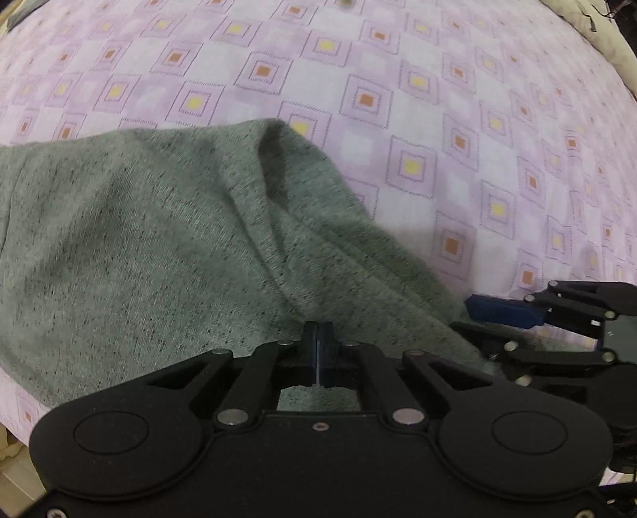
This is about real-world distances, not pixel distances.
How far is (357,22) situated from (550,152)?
0.209 meters

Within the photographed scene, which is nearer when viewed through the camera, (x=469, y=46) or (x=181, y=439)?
(x=181, y=439)

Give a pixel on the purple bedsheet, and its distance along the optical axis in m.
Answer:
(439, 119), 0.189 m

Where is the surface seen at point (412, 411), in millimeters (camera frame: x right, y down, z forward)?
(22, 36, 61)

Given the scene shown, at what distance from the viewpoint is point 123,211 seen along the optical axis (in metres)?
0.141

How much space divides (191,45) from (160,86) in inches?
1.70

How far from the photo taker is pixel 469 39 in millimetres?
213

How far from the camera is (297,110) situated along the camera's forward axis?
0.568 feet

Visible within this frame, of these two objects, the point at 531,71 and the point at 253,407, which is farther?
the point at 531,71

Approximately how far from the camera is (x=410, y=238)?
17.6 cm

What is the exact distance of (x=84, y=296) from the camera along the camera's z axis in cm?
13.3

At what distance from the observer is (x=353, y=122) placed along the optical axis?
0.178m

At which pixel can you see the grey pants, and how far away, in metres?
(139,247), 0.144 metres

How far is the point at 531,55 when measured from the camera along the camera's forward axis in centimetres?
23.0

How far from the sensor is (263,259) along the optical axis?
0.482ft

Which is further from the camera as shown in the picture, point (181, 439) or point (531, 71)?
point (531, 71)

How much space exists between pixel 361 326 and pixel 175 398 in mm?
105

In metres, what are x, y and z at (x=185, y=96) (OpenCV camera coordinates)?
(-0.088, -0.108, 0.162)

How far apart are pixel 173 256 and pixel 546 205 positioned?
278mm
